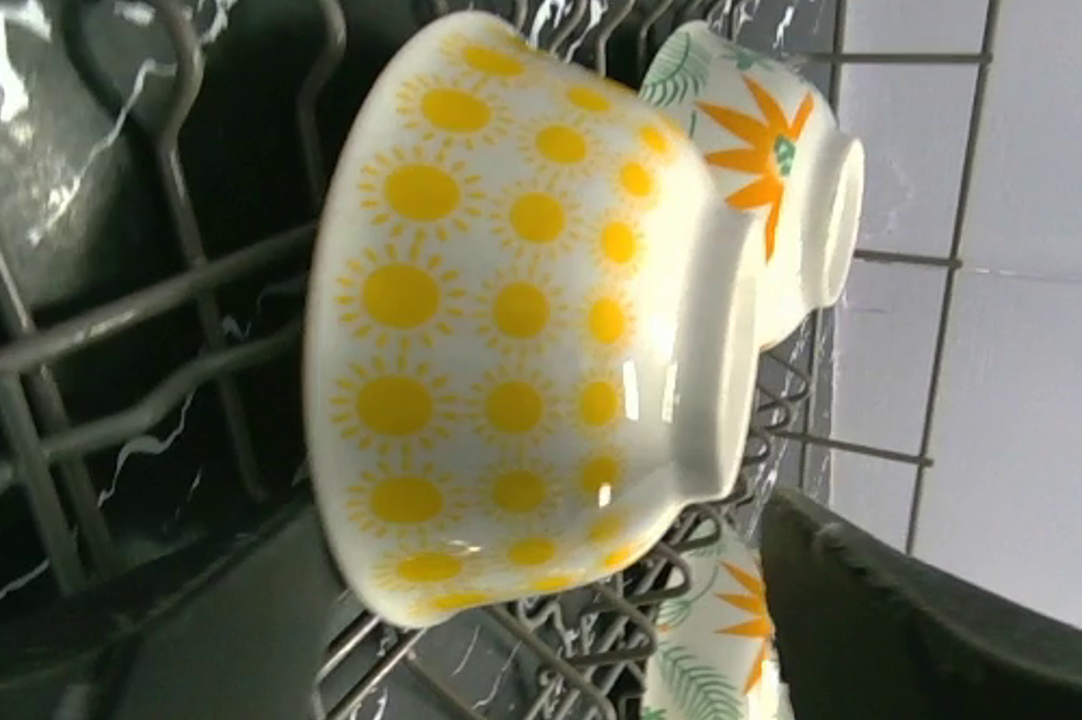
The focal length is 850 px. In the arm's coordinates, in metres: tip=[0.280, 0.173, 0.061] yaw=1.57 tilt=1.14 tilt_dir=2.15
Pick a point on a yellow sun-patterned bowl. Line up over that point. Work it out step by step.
Yellow sun-patterned bowl: at (531, 318)
Where the gripper would land: (335, 442)
Offset right in the picture ≈ -0.020 m (as if seen from straight overhead; perspective puts the point's pixel right of the landing spot)
Offset up in the picture ≈ 0.038 m
Picture right, in the arm's axes = (cos(yaw), sin(yaw)) = (cos(1.57), sin(1.57)) = (0.001, 1.000)
Picture up, in the arm's axes = (-sin(yaw), cos(yaw)) = (-1.000, 0.001)
Move = offset right × picture right + offset up × picture up = -0.020 × (0.001, 1.000) + 0.038 × (-1.000, 0.001) = (-0.038, -0.020) m
New position = tip + move = (0.280, 0.173) + (-0.038, -0.020) = (0.242, 0.153) m
Distance to move = √((-0.038)² + (-0.020)²) = 0.043 m
Lined up to begin with (within 0.02 m)? 0.043 ≥ 0.02, so no
